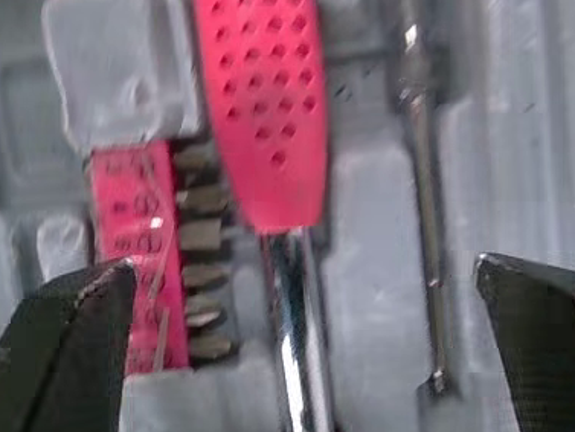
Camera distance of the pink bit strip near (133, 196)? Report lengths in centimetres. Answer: 12 cm
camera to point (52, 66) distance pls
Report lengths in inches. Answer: 5 in
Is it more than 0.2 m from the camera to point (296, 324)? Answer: Nope
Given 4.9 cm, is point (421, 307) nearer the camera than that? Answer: Nope
